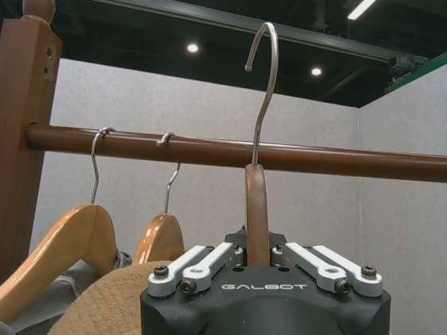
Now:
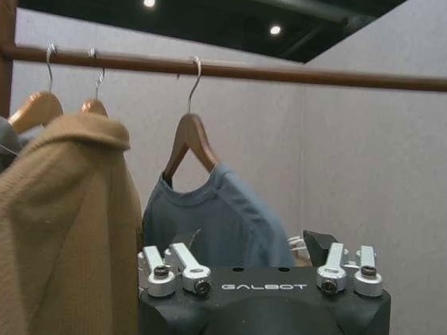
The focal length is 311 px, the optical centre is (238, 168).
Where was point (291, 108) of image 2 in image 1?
hidden
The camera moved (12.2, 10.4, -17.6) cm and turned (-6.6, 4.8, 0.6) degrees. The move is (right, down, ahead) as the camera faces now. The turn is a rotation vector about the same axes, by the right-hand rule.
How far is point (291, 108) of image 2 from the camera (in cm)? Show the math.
Match in image 1: hidden, so can't triangulate
Depth by eye: about 141.9 cm
